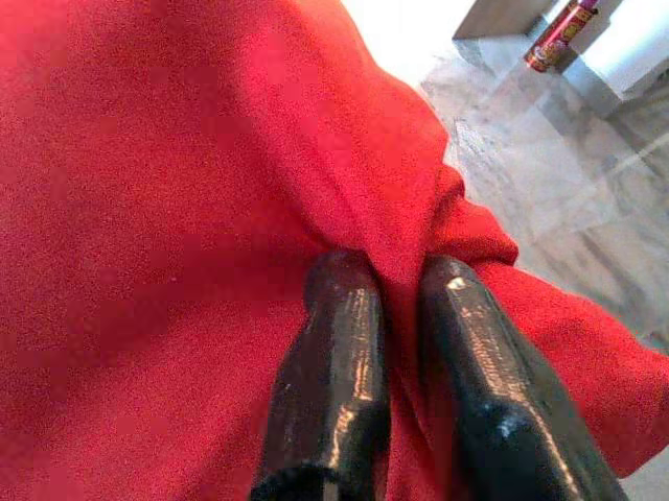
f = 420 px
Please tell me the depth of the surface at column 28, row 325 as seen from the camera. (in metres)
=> About 0.083 metres
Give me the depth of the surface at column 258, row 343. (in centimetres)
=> About 9.4 centimetres
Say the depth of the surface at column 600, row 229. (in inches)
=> About 39.8 inches
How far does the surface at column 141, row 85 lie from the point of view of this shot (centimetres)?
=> About 8.7 centimetres
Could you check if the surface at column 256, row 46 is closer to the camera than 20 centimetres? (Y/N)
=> Y
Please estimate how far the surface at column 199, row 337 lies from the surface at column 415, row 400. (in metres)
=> About 0.049 metres
